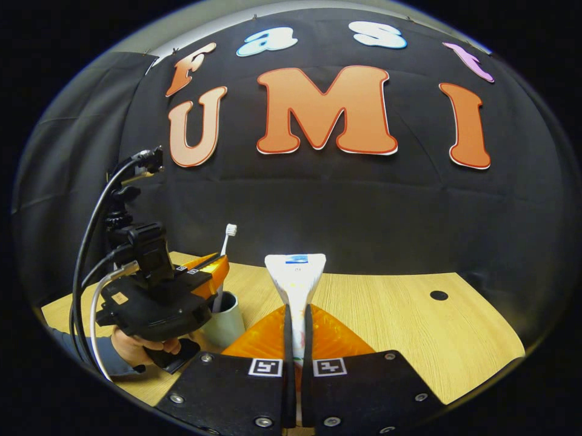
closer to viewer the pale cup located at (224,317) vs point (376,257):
pale cup located at (224,317)
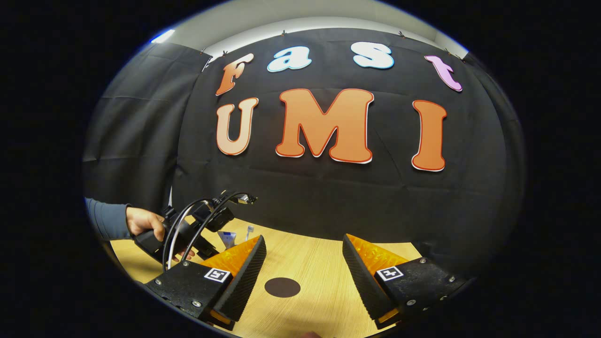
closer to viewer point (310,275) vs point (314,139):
point (310,275)
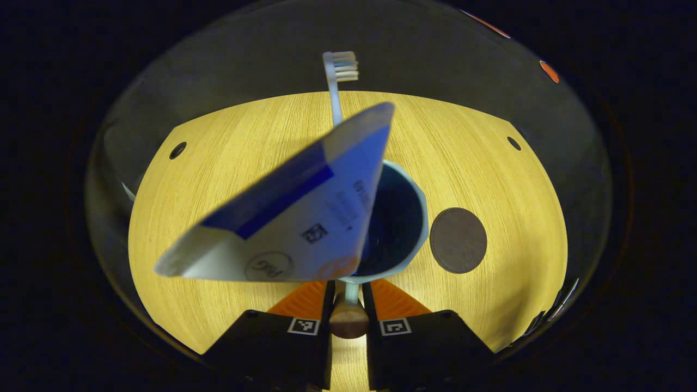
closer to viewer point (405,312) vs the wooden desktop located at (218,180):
point (405,312)
